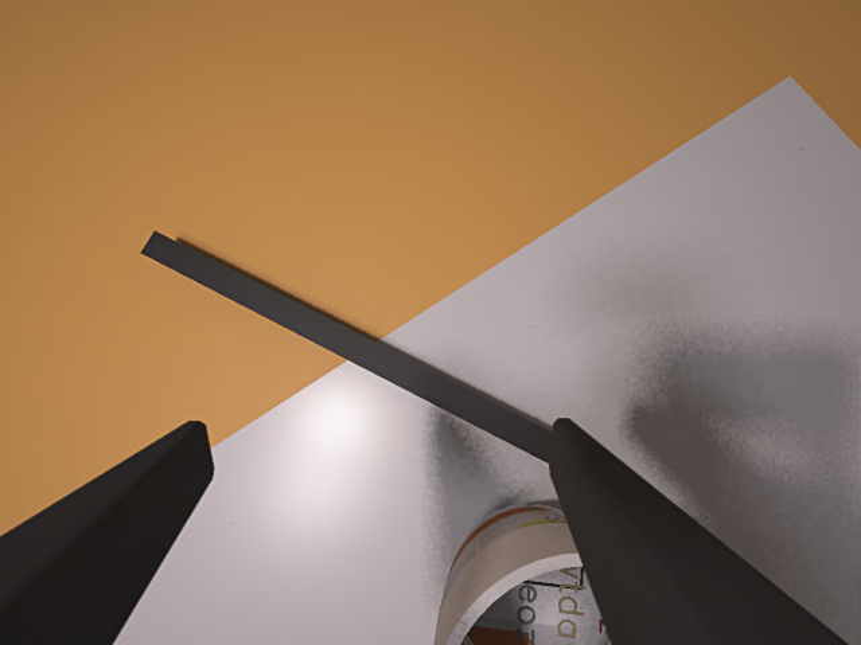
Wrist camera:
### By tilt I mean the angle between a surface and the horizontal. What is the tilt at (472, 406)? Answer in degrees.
0 deg

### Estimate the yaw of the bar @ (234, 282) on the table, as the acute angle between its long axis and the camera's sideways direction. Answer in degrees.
27 deg

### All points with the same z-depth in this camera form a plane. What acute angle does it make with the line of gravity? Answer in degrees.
79 deg

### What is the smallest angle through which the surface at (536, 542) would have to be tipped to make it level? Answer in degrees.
89 deg

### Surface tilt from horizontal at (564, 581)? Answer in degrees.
0 deg

